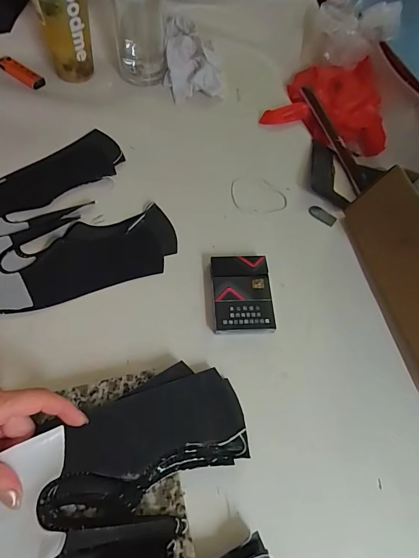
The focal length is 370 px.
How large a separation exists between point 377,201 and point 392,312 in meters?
0.13

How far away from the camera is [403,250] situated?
41.8cm

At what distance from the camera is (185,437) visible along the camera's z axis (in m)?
0.33

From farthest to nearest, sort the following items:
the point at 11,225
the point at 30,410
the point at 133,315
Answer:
the point at 11,225 → the point at 133,315 → the point at 30,410

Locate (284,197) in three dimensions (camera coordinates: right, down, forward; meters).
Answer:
(0.104, -0.113, 0.505)

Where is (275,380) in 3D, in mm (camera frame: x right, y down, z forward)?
(69, 107, 385)

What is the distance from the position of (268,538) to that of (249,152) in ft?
1.51

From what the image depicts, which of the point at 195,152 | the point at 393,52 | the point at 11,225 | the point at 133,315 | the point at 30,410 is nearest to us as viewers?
the point at 30,410

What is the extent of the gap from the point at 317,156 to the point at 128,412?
1.391 feet

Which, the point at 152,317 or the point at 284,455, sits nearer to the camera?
the point at 284,455

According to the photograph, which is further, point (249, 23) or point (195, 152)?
point (249, 23)

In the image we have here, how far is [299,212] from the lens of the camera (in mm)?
497

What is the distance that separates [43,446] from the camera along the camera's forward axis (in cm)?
29.6

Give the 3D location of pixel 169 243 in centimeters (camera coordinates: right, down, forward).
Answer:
(-4.9, -4.3, 45.0)

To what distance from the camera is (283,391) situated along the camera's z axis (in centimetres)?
38.2

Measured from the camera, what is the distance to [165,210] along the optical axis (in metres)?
0.47

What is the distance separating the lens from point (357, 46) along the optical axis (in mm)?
617

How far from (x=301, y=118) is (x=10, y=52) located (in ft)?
1.49

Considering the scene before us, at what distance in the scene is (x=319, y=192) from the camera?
0.50 m

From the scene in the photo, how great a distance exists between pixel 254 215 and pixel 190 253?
10.4cm

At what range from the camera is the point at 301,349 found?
0.41 meters

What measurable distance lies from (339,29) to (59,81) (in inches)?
18.21

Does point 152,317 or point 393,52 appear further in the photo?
point 393,52
